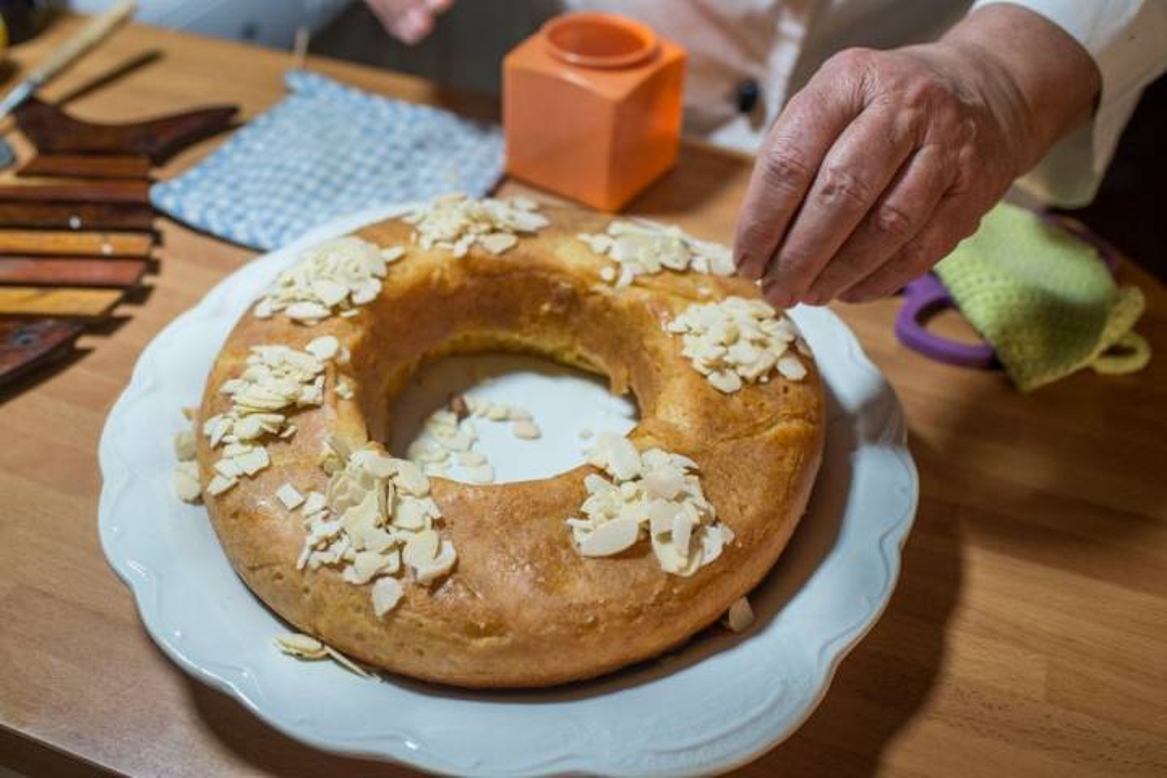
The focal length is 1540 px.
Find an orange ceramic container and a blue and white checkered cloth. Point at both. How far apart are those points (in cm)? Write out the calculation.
Orange ceramic container: at (592, 107), depth ≈ 75.6 cm
Blue and white checkered cloth: at (329, 162), depth ≈ 80.9 cm
Offset in the image plane ≈ 13.9 cm
Depth offset = 80.9 − 75.6 = 5.3 cm
Straight-line distance = √(offset in the image plane² + depth offset²) = √(13.9² + 5.3²) = 14.9 cm
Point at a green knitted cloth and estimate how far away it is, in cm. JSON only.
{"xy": [1043, 300], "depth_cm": 71.8}
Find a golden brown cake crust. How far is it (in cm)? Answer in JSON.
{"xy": [524, 524], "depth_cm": 56.3}
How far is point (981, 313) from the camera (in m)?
0.714
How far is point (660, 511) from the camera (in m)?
0.562
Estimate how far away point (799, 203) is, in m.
0.584
